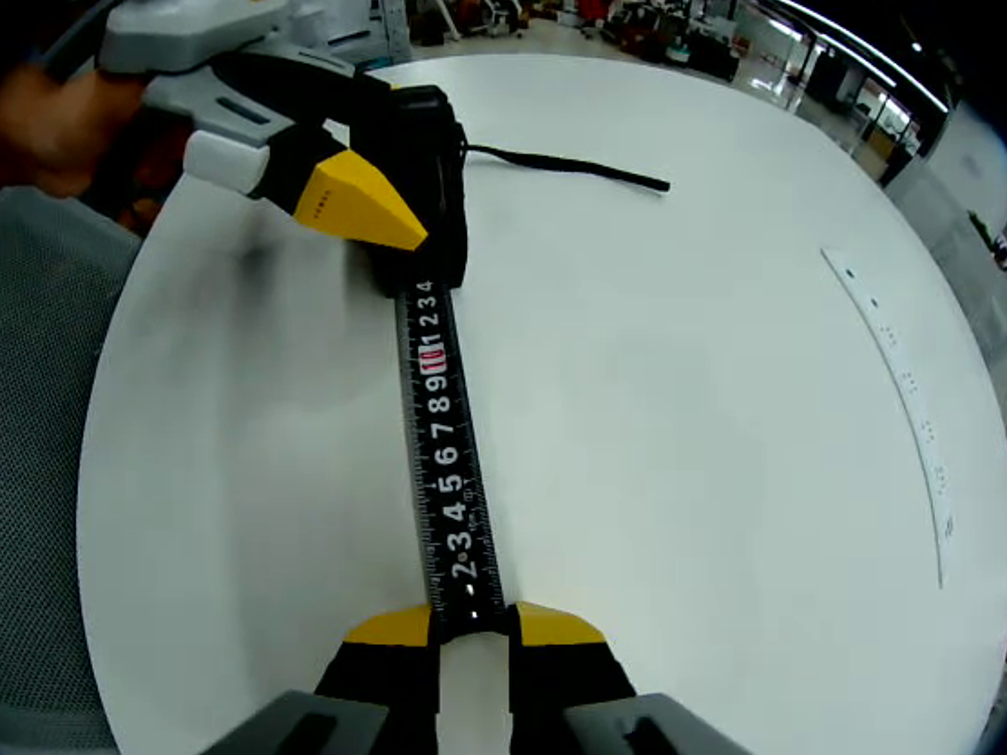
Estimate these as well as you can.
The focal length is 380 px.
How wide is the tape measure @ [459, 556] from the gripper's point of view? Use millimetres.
22

